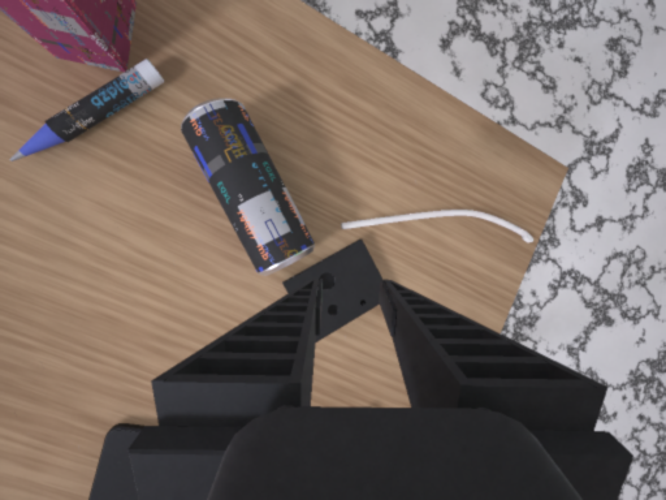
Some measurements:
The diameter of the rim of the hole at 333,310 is 1.0cm.
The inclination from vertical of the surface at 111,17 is 0°.
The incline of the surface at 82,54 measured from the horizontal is 90°.
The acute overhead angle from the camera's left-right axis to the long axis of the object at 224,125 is 62°.
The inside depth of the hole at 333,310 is 0.5cm.
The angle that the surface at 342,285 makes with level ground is 1°.
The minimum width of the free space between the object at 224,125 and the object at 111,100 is 4.9cm.
